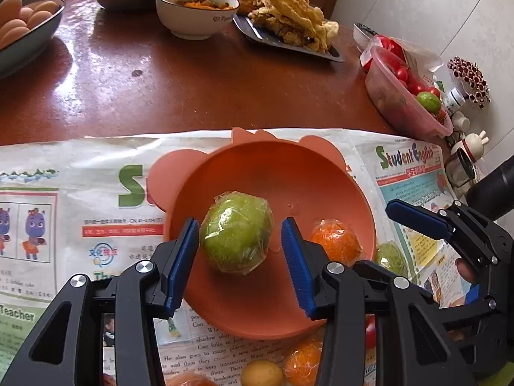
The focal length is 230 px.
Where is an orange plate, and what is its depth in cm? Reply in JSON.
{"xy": [304, 184], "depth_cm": 18.6}
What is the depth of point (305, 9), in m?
0.30
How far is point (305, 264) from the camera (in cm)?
8.3
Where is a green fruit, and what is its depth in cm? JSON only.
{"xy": [235, 231], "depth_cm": 11.3}
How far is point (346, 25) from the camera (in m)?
0.89
